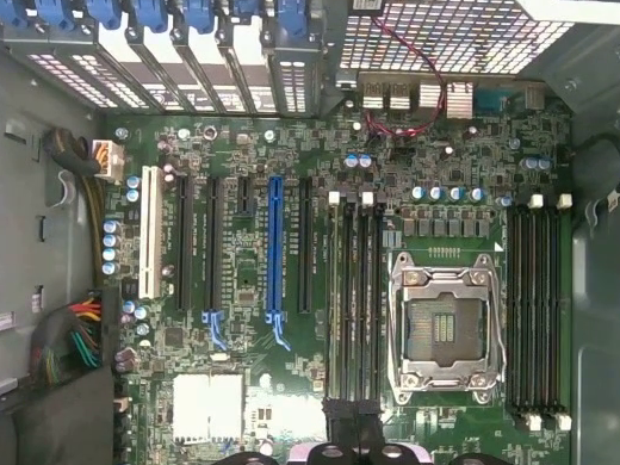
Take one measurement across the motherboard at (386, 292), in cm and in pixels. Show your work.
True span ≈ 30.3 cm
Opposite edges: (124, 302), (568, 286)
Span in the image = √((568 − 124)² + (302 − 286)²) = 444 px
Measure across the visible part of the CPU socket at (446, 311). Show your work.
True span ≈ 8.3 cm
Opposite edges: (446, 267), (446, 390)
Span in the image = 390 − 267 = 123 px
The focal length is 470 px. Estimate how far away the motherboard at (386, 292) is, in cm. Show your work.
Depth = focal length × true span / span in the image = 470 × 30.3 / 444 = 32.1 cm
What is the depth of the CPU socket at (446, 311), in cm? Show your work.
Depth = focal length × true span / span in the image = 470 × 8.3 / 123 = 31.7 cm
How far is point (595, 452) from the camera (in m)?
0.30
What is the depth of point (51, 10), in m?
0.20
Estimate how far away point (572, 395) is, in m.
0.32
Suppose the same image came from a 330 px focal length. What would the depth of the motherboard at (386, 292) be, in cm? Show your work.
Depth = focal length × true span / span in the image = 330 × 30.3 / 444 = 22.5 cm
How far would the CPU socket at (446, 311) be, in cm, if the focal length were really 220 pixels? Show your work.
Depth = focal length × true span / span in the image = 220 × 8.3 / 123 = 14.8 cm
